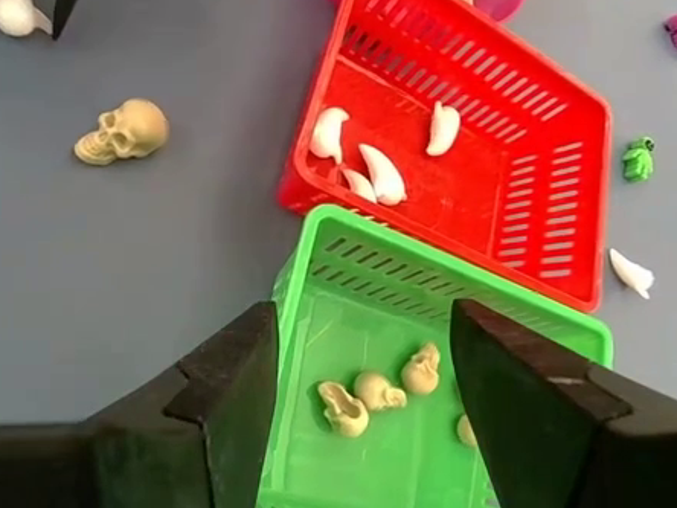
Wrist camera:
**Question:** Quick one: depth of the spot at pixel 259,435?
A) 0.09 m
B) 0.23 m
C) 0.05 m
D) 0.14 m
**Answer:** A)

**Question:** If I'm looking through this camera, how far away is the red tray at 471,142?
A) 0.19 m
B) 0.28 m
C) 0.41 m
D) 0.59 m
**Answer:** B)

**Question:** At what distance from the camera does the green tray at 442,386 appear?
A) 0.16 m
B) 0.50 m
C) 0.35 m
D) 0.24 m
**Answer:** D)

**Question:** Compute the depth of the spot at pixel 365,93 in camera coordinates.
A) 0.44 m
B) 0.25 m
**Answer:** B)

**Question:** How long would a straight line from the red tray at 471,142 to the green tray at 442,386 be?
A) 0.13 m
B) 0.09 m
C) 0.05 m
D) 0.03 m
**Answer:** A)

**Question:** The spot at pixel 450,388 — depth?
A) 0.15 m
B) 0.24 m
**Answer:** B)

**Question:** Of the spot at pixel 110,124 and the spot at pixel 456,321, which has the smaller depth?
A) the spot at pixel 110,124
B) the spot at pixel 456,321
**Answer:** B)

